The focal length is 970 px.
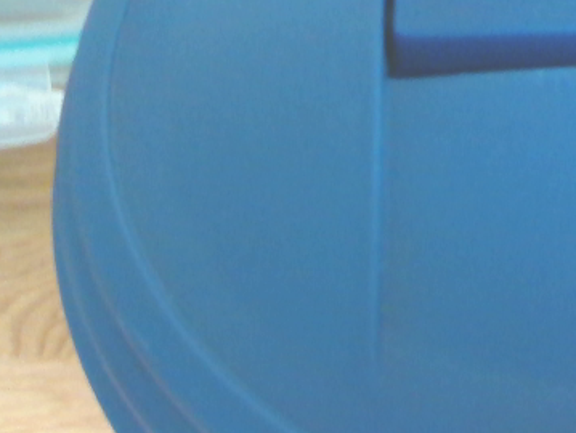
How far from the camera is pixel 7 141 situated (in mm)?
312

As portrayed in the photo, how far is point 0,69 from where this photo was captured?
1.000 feet

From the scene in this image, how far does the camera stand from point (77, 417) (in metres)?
0.299

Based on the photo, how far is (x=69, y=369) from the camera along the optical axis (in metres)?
0.307

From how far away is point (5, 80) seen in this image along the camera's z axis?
1.005ft

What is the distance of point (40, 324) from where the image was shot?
31.5cm

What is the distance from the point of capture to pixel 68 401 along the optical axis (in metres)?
0.302
